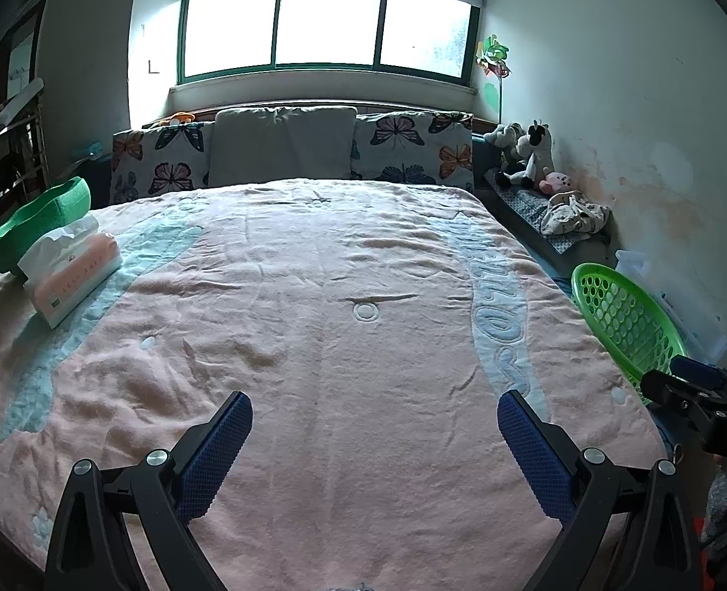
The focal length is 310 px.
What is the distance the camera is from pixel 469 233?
18.74 inches

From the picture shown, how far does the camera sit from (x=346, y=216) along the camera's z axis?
47.4cm

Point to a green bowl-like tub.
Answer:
(35, 218)

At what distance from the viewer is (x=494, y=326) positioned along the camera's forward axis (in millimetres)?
305

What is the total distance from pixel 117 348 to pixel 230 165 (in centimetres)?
104.1

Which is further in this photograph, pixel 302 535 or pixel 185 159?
pixel 185 159

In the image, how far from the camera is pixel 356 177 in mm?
1182

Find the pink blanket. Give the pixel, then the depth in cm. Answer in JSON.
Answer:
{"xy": [324, 318], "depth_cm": 29.3}

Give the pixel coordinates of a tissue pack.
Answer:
[71,273]

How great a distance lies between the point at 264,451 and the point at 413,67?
7.580 ft

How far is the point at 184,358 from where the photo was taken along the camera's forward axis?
0.784 feet

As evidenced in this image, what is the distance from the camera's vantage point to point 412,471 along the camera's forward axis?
0.594 ft

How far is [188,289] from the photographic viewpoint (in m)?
0.316

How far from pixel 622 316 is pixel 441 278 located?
1.344 ft

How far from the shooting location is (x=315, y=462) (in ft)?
0.597

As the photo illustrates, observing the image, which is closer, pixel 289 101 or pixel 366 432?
pixel 366 432

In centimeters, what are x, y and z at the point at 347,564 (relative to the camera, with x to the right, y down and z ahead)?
(-1.1, 15.8, 12.8)

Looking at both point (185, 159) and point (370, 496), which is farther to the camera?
point (185, 159)

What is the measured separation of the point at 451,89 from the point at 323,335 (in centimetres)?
212.4

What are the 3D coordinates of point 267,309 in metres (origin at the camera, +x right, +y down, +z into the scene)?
(-0.097, 0.014, 0.296)
